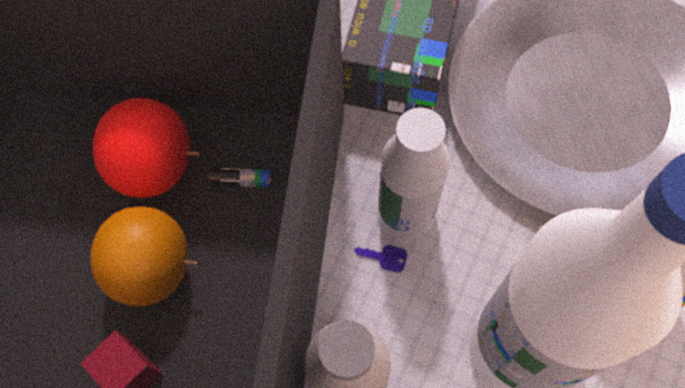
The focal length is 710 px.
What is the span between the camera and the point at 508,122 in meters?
0.598

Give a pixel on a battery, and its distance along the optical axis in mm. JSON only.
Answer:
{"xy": [240, 177], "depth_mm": 571}

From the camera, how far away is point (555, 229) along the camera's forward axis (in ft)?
1.164

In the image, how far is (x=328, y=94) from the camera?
0.465 metres

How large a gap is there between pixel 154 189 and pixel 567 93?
348 mm

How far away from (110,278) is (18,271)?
0.390ft

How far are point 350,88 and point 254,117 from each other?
86 millimetres

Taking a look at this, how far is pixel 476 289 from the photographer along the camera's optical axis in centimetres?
54.9

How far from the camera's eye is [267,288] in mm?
549

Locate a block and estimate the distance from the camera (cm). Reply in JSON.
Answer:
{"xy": [122, 369], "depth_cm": 48.4}

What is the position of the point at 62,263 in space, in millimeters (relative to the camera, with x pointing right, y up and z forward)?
(-225, -56, 560)

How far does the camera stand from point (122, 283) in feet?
1.607

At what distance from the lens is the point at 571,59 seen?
62.1 centimetres

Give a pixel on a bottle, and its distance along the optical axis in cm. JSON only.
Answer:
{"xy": [604, 281], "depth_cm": 31.5}

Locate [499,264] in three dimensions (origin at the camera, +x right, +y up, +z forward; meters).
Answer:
(0.120, -0.054, 0.557)

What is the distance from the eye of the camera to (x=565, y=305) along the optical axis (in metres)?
0.337
